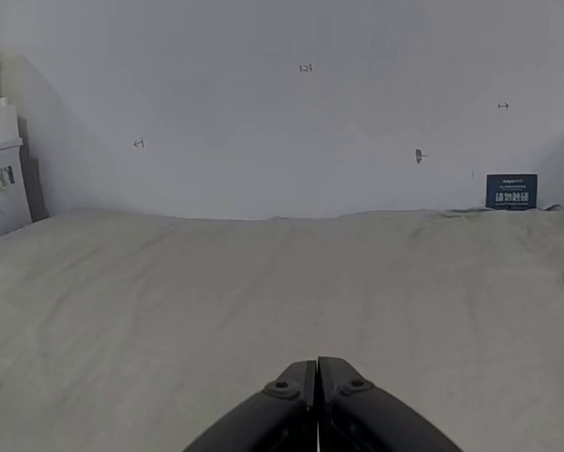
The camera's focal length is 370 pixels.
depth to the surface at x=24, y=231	1.149m
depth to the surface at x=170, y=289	0.720m
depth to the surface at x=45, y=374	0.462m
